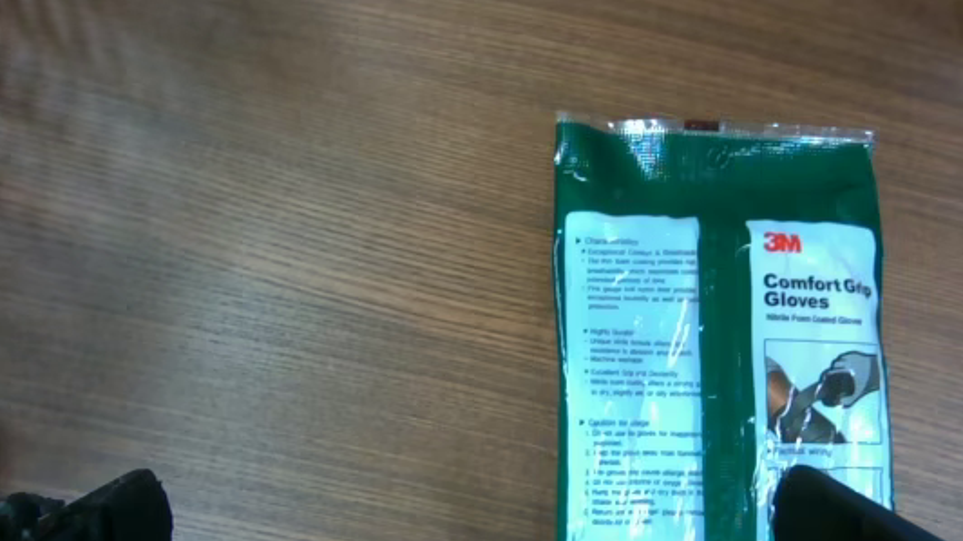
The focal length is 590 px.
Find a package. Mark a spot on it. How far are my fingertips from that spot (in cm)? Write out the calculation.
Where the fingertips would meet: at (470, 502), depth: about 9.5 cm
Package: at (717, 218), depth: about 23.5 cm
Ahead = object depth - fingertip depth = 23.5 - 9.5 = 14.0 cm
Right of the fingertips: about 9.7 cm
Down from the fingertips: about -6.4 cm
Total distance = sqrt(ahead^2 + right^2 + down^2) = sqrt(14.0^2 + 9.7^2 + (-6.4)^2) = 18.2 cm
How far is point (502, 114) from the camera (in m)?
0.247
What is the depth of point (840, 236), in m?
0.235
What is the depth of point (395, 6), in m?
0.250
